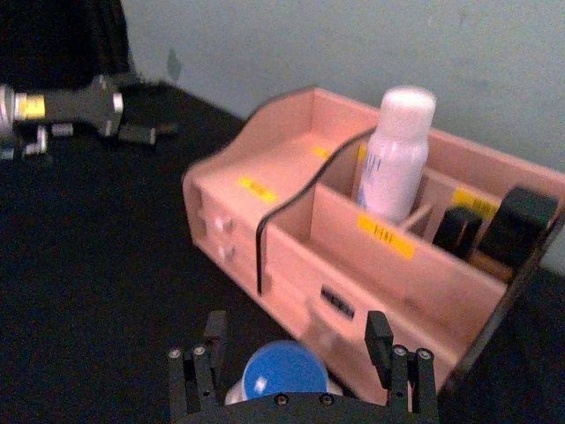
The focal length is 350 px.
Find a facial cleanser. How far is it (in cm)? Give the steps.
Pixel: (397, 155)
Opposite edges: (378, 215), (416, 87)
Size in pixels = √((416 − 378)² + (215 − 87)²) = 134 px
Physical size ≈ 9.6 cm
Depth = focal length × physical size ÷ size in pixels = 350 × 9.6 ÷ 134 = 25.1 cm
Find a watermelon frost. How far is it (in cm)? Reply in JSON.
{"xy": [282, 375], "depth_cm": 21.8}
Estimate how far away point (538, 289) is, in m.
0.347
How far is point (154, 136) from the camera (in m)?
0.356
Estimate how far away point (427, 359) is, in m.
0.131
